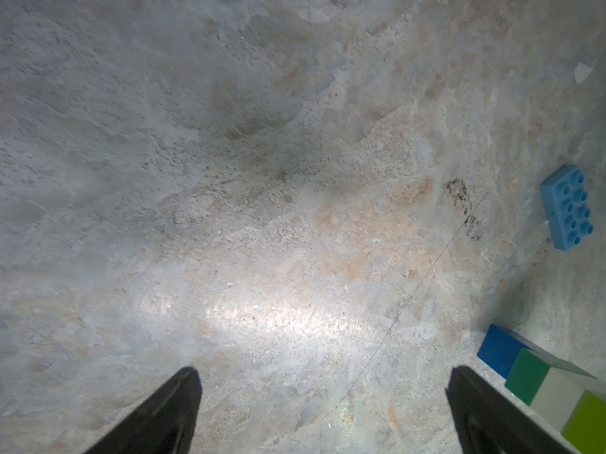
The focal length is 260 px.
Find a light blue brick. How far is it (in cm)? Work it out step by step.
Position in the image: (566, 209)
Edge pixels: (559, 169), (577, 245)
Size in the image = sqrt((577 - 559)^2 + (245 - 169)^2) = 78 px
Real size: about 6.7 cm
Depth = focal length * real size / size in the image = 260 * 6.7 / 78 = 22.3 cm
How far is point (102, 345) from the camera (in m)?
0.151
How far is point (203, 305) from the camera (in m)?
0.162
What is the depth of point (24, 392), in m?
0.146
